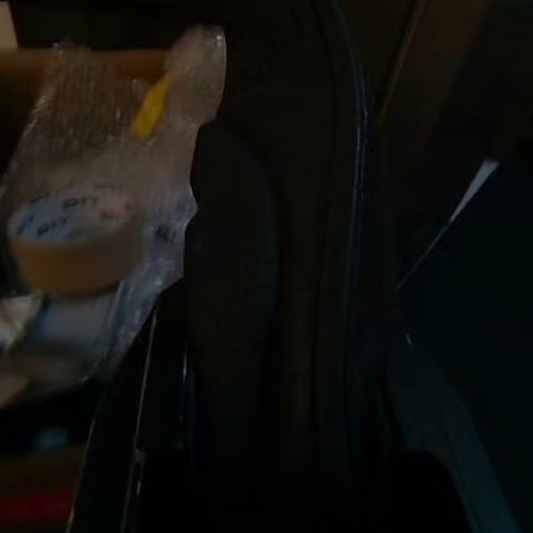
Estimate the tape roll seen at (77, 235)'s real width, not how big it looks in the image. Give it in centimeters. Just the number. 6.7
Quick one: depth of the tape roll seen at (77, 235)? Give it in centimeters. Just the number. 28.4
